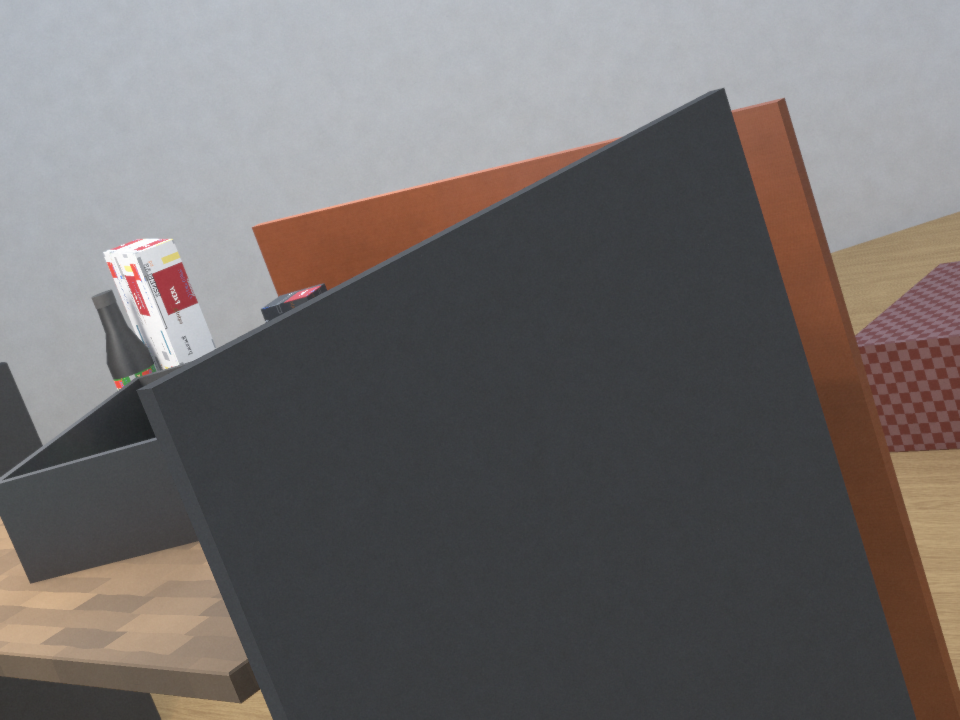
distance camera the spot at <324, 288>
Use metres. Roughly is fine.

2.2

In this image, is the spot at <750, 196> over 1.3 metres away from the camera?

yes

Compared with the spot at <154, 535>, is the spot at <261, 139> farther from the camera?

yes

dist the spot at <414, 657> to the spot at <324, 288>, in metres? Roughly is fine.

1.0

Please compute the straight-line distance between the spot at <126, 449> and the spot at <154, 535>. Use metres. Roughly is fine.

0.1

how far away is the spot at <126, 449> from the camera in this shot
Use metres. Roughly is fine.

1.6

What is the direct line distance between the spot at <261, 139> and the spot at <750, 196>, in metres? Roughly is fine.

3.7

